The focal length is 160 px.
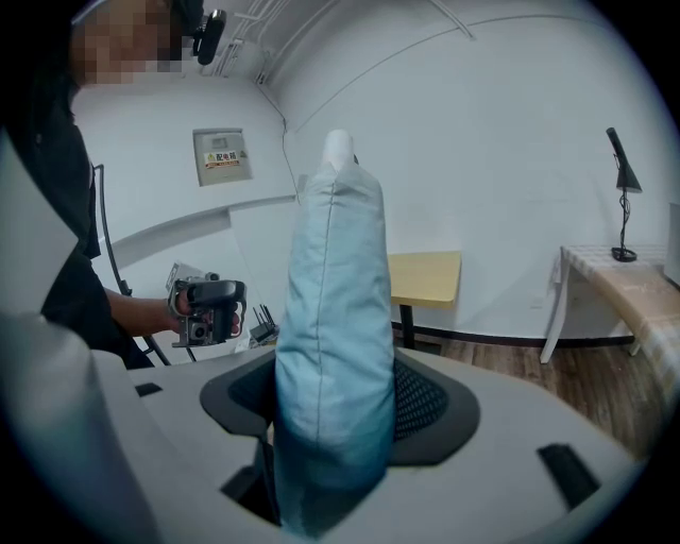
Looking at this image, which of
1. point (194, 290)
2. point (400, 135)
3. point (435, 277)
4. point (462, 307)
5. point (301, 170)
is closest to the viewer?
point (194, 290)

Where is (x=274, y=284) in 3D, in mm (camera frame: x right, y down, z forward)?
(-622, 138, 1441)

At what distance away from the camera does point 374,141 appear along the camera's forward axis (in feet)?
3.17

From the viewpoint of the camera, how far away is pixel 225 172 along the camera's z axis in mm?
1076

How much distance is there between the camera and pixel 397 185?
39.29 inches

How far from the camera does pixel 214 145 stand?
961 millimetres

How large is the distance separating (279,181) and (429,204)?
133.4 cm

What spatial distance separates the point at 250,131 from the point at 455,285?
2023 millimetres

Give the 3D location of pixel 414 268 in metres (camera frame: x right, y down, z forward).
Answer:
(0.401, -0.007, 0.826)

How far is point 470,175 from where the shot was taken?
27.33 inches

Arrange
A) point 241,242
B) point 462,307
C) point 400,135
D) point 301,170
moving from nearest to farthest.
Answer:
point 400,135, point 462,307, point 241,242, point 301,170

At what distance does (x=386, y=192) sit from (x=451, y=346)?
126.9cm

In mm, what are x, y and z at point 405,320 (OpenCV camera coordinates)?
(410, 324, 958)

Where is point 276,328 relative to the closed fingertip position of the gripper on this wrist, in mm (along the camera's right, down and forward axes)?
(-559, 471, 1209)

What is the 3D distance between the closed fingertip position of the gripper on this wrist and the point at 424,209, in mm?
1103

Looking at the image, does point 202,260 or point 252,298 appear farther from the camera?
point 252,298

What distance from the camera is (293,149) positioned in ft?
4.52

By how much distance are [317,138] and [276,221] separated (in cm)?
87.1

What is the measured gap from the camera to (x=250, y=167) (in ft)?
3.98

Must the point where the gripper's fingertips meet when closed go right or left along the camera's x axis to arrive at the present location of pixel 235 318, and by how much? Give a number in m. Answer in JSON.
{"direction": "left", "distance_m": 0.178}

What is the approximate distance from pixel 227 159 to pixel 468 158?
5.874 ft

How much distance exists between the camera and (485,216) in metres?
0.72

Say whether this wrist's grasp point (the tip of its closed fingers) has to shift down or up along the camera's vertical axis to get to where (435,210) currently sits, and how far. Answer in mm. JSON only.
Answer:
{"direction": "up", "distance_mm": 428}

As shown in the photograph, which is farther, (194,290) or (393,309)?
(393,309)

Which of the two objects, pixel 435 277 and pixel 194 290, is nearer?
pixel 194 290

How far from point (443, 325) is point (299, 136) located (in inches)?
87.45

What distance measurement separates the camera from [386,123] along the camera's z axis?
2.812 feet
